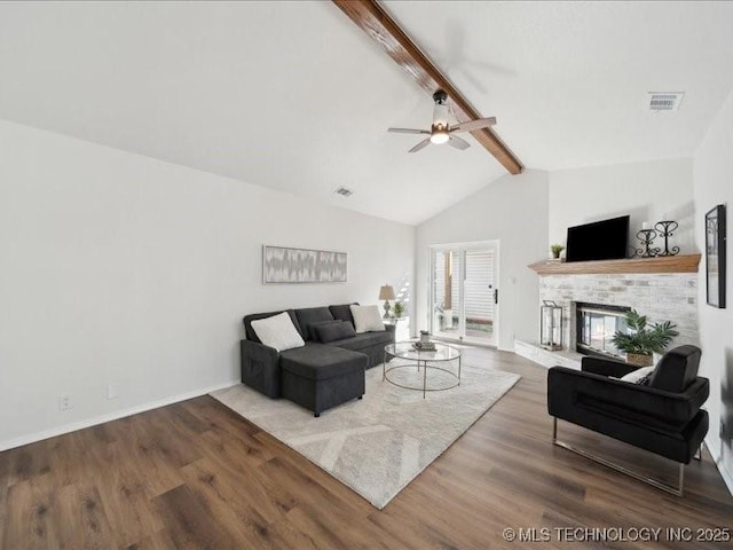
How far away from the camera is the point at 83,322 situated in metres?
2.82

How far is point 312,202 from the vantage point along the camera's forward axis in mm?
4867

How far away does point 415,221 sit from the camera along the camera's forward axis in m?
6.84

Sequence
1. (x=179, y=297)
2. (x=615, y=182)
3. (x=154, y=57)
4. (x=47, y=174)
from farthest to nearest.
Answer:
(x=615, y=182)
(x=179, y=297)
(x=47, y=174)
(x=154, y=57)

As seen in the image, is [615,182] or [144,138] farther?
[615,182]

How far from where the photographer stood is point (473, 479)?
84.2 inches

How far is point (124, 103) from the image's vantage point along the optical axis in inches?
101

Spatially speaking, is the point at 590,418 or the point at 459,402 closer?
the point at 590,418

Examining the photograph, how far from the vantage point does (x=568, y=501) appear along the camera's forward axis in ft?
6.35

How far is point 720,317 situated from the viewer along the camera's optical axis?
2439mm

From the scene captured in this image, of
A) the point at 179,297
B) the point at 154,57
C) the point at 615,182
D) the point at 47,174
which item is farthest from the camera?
the point at 615,182

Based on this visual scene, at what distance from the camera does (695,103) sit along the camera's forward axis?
8.25 feet

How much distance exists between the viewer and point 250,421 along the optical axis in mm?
2947

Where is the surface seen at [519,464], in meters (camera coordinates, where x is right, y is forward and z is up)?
(1.12, 2.30, -1.39)

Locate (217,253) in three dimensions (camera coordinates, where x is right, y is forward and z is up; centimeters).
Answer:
(-179, 375, 25)

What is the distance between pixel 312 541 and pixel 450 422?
5.46 feet

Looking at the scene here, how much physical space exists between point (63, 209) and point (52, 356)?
4.18ft

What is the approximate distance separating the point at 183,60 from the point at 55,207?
1.70m

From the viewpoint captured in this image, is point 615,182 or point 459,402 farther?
point 615,182

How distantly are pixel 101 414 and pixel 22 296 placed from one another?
48.3 inches

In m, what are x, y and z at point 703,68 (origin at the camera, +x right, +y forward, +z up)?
(2.26, 2.10, 1.38)

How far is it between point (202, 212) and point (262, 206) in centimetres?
81

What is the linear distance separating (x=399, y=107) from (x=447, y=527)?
3605 mm
